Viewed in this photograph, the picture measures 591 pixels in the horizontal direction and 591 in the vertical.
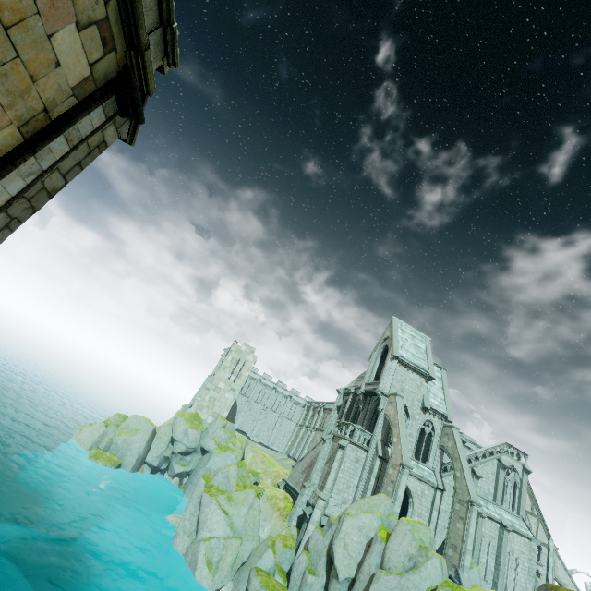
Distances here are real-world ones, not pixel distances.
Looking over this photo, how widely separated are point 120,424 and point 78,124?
147 feet

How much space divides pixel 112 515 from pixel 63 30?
120ft

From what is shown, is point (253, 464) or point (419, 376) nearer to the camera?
point (419, 376)

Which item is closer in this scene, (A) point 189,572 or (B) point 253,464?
(A) point 189,572

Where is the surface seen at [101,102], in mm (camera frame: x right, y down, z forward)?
(-3603, -3585, 5477)

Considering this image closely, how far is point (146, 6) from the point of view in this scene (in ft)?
18.1

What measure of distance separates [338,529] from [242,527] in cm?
852

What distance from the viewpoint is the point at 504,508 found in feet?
100

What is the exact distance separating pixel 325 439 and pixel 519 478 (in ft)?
74.1

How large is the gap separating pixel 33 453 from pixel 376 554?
130 feet

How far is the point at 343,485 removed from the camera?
26688 mm

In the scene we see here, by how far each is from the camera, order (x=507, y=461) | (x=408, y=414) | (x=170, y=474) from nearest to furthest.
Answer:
(x=408, y=414) < (x=507, y=461) < (x=170, y=474)

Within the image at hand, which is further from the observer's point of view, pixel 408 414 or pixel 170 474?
pixel 170 474

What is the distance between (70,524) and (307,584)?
22376 millimetres

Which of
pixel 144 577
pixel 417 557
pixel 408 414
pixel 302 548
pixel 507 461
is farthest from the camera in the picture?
pixel 507 461

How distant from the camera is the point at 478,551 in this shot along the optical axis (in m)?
27.2

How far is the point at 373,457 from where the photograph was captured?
89.9ft

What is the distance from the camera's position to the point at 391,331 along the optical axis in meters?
34.3

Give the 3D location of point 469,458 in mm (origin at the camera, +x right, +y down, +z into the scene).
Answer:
(19365, 18133, 32875)

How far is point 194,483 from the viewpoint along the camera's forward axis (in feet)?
123

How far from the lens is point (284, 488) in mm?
33562

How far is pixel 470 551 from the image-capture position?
2289 cm

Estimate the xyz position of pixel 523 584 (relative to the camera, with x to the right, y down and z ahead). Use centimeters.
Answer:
(2162, 2749, 2806)
